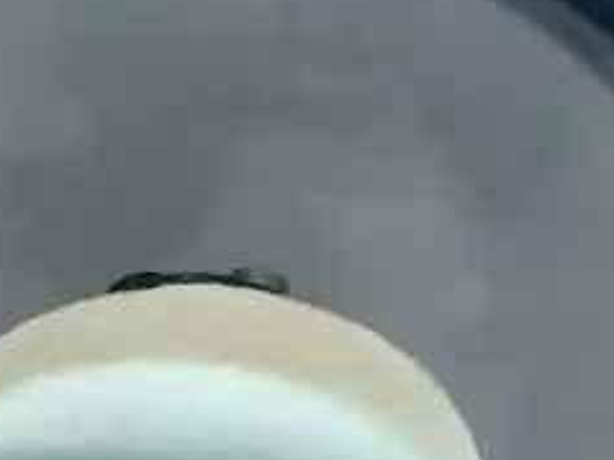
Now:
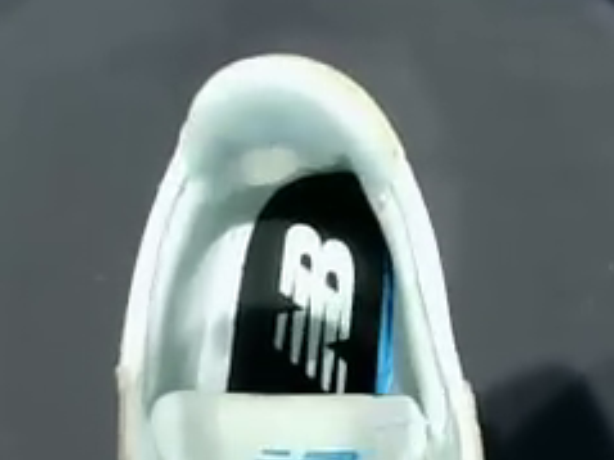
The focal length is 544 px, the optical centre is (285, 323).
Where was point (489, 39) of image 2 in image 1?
[536, 151]
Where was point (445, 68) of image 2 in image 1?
[485, 193]
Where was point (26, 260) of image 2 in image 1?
out of view
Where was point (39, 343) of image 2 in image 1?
out of view
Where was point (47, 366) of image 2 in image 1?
out of view
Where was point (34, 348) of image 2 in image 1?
out of view
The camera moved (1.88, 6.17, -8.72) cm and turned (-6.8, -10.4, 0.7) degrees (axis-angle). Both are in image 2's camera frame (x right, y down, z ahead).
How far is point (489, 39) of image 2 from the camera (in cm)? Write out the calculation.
In image 1: (536, 151)
Lens distortion: too large to triangulate
Estimated depth: about 24.2 cm
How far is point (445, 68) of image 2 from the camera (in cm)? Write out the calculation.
In image 1: (485, 193)
Lens distortion: too large to triangulate
Estimated depth: about 24.1 cm
